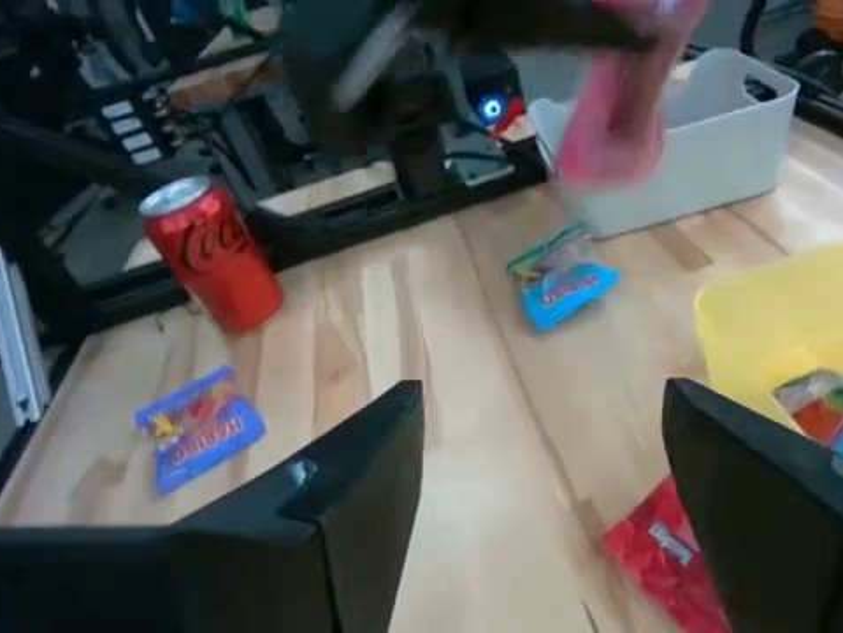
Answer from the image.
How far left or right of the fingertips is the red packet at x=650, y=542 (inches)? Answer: It's 2.2 in right.
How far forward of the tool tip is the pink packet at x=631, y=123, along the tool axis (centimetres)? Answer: 14.3 cm along the approach axis.
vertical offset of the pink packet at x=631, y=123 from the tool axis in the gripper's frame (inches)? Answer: Move 1.8 in up.
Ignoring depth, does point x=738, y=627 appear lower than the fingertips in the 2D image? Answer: Yes.
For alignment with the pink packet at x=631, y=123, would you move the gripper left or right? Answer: Easy: right.
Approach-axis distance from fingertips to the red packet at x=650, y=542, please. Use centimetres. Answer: The red packet at x=650, y=542 is 11.5 cm ahead.
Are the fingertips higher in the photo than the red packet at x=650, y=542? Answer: Yes.
